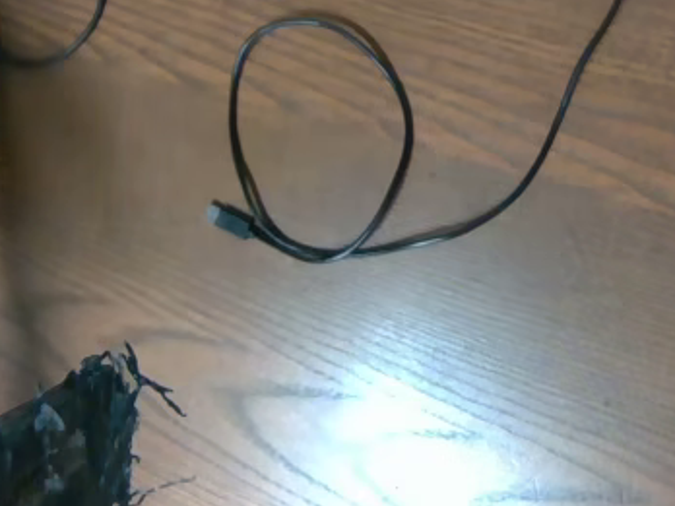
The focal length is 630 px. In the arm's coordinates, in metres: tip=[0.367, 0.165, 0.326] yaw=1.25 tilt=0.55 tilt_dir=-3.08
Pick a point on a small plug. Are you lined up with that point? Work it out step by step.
Small plug: pixel (231, 220)
Spot straight below the gripper: (545, 280)
Offset right in the image ≈ -0.229 m
Offset up in the image ≈ 0.039 m
Image right, in the arm's axes = (cos(yaw), sin(yaw)) = (cos(1.25), sin(1.25)) = (0.315, 0.949)
Image up, in the arm's axes = (-sin(yaw), cos(yaw)) = (-0.949, 0.315)
Move = offset right × image right + offset up × image up = -0.229 × (0.315, 0.949) + 0.039 × (-0.949, 0.315) = (-0.109, -0.205) m
Target = tip + move = (0.367, 0.165) + (-0.109, -0.205) = (0.258, -0.040) m
Distance to move = √((-0.109)² + (-0.205)²) = 0.232 m
Lined up (within 0.02 m)? 0.232 ≥ 0.02, so no
